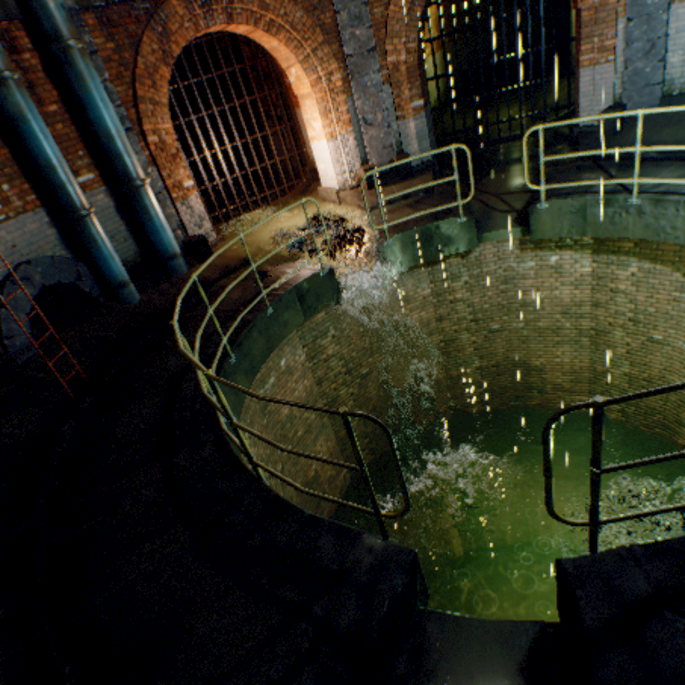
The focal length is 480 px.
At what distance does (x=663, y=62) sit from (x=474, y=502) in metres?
10.9

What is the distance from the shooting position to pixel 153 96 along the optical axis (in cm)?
974

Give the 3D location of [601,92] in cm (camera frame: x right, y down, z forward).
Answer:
(532, -505, 1043)

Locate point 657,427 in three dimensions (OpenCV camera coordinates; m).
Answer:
(6.51, 1.78, 9.76)

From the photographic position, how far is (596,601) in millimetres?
2776

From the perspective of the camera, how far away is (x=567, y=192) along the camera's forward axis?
884cm

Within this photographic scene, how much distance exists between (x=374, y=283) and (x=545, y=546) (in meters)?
10.0

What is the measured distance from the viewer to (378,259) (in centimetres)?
951

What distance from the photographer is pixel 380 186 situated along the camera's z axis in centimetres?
1182

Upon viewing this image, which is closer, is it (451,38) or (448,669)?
(448,669)

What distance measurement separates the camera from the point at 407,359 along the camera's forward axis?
10.9 meters

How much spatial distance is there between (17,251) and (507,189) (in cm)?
923

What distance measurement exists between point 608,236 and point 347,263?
472cm

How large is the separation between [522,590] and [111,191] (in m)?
14.6

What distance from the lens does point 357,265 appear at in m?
9.85

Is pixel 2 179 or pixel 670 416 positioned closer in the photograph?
pixel 2 179

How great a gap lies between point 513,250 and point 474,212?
1.18m

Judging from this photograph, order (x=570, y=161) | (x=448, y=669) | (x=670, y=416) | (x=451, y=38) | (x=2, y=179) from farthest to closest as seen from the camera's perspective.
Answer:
(x=451, y=38)
(x=570, y=161)
(x=670, y=416)
(x=2, y=179)
(x=448, y=669)

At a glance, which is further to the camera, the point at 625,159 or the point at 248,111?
the point at 248,111

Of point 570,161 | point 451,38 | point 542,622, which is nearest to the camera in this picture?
point 542,622

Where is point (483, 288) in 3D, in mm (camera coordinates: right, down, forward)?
(2975, -1092, 10300)

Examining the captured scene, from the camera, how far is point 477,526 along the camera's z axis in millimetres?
14071

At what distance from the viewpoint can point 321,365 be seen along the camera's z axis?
32.0 ft
